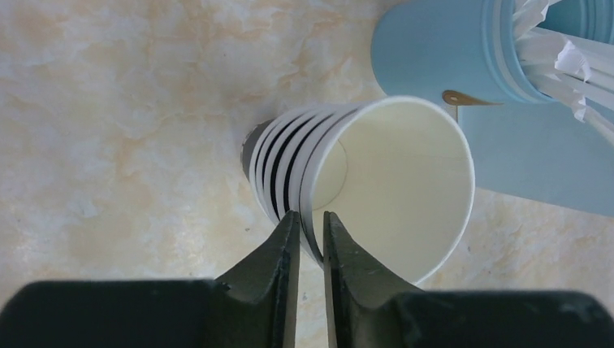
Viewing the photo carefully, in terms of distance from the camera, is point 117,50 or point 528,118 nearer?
point 117,50

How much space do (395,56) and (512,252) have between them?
0.33 metres

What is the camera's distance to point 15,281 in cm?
27.2

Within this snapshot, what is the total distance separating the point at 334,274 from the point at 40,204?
10.95 inches

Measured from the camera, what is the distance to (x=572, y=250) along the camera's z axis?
52.2 centimetres

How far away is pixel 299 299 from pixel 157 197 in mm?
176

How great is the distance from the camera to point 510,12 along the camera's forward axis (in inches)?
8.15

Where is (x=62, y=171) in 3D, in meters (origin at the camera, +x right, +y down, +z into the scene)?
(-0.189, -0.002, 0.271)

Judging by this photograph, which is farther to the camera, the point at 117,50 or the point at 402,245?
the point at 117,50

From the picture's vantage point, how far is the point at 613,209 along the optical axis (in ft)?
0.88

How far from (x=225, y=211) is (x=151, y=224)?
0.206ft

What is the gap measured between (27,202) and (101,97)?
0.315 feet

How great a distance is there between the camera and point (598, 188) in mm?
273

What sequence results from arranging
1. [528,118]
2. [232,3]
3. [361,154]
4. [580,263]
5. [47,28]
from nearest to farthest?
[361,154] → [47,28] → [232,3] → [528,118] → [580,263]

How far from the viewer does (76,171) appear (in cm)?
27.4

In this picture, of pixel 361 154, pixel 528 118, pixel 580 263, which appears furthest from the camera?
pixel 580 263

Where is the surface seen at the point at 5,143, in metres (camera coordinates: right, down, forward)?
(-0.220, -0.022, 0.255)

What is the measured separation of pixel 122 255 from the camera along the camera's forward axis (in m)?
0.30

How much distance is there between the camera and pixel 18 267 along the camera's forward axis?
0.27 m

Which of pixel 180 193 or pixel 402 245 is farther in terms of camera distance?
pixel 180 193

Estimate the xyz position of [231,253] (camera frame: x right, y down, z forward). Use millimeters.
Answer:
(-71, 74, 331)

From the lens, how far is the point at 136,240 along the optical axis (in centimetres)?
29.8

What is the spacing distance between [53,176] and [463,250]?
0.44 meters
